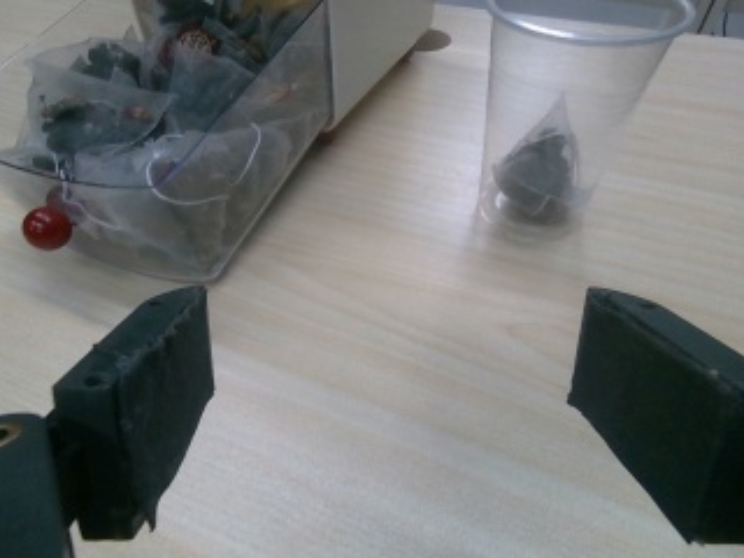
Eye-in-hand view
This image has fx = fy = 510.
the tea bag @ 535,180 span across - 39 mm
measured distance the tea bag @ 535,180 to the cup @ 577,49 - 57 mm
